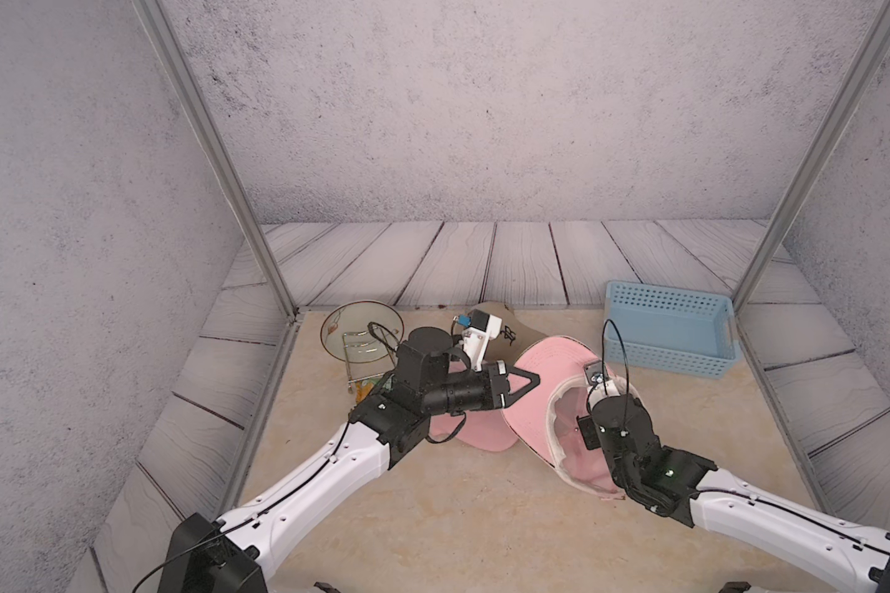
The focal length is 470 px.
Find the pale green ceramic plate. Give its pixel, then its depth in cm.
(345, 333), 100.6 cm
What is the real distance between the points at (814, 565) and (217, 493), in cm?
99.6
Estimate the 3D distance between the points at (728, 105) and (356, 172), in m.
0.742
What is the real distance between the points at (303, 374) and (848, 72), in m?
1.240
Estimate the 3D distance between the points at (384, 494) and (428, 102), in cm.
74.9
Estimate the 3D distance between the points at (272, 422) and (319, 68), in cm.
71.2
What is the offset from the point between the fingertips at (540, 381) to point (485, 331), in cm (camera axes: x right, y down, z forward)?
-8.2, -7.5, -3.2
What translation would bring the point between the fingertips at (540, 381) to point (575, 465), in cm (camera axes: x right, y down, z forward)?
6.7, 14.7, 7.3
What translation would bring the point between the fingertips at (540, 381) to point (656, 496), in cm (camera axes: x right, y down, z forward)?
12.7, 12.9, -13.8
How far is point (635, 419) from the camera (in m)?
0.584
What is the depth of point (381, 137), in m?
0.931
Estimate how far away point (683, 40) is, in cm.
80.9
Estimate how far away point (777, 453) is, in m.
0.972
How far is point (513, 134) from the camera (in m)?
0.932
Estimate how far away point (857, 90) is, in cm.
83.7
